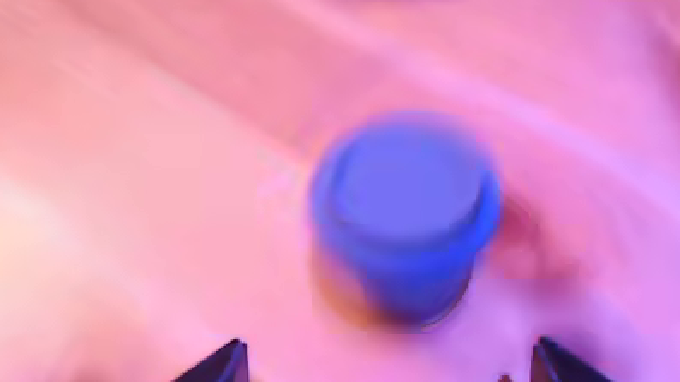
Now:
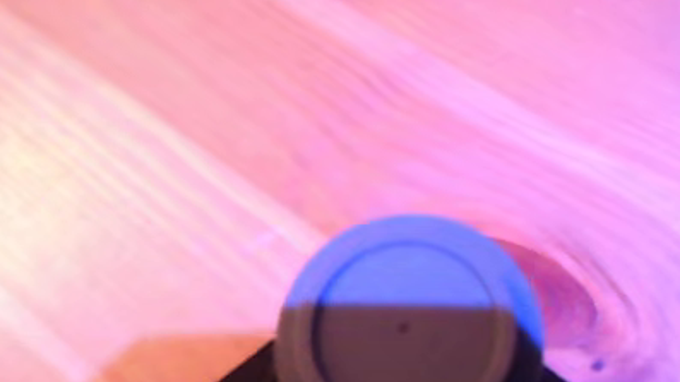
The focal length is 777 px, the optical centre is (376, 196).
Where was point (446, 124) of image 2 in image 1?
[423, 92]
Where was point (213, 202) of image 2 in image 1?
[238, 151]
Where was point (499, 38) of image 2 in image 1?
[464, 32]
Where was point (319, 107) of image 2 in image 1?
[323, 82]
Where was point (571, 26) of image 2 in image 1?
[520, 23]
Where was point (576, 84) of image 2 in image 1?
[525, 63]
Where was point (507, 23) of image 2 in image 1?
[471, 21]
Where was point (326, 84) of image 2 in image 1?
[328, 66]
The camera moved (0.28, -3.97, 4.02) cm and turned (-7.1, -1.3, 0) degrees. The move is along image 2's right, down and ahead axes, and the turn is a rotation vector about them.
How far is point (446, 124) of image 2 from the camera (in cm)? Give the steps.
Same point in image 1: (423, 92)
Lens distortion: small
With the camera's turn undone = (423, 92) rotated by (7.1, 1.3, 0) degrees = (442, -8)
Shift in y = -8 − 124 = -132 px
Pixels from centre = -8 − 196 = -204 px
Depth = (focal length × move down − pixels from centre × move ahead) ÷ shift = (777 × (-3.97) − (-204) × 4.02) ÷ (-132) = (-3084.69 − (-820.08)) ÷ (-132) = -2264.61 ÷ (-132) = 17.2 cm
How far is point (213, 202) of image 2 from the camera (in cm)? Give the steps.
Same point in image 1: (238, 151)
Lens distortion: small
With the camera's turn undone = (238, 151) rotated by (7.1, 1.3, 0) degrees = (254, 54)
Shift in y = 54 − 202 = -148 px
Pixels from centre = 54 − 196 = -142 px
Depth = (focal length × move down − pixels from centre × move ahead) ÷ shift = (777 × (-3.97) − (-142) × 4.02) ÷ (-148) = (-3084.69 − (-570.84)) ÷ (-148) = -2513.85 ÷ (-148) = 17.0 cm
